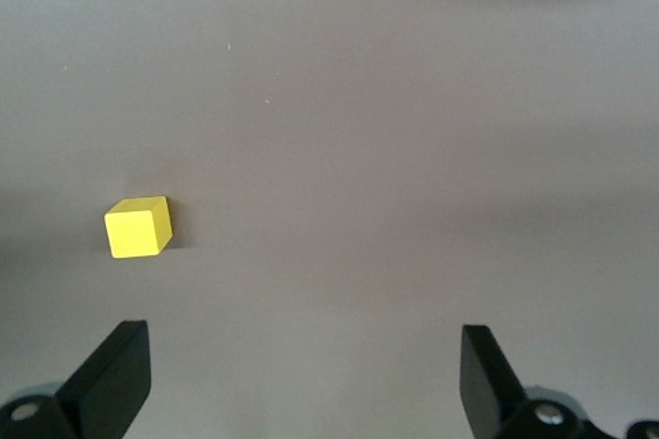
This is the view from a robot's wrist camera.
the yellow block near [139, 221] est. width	0.065 meters
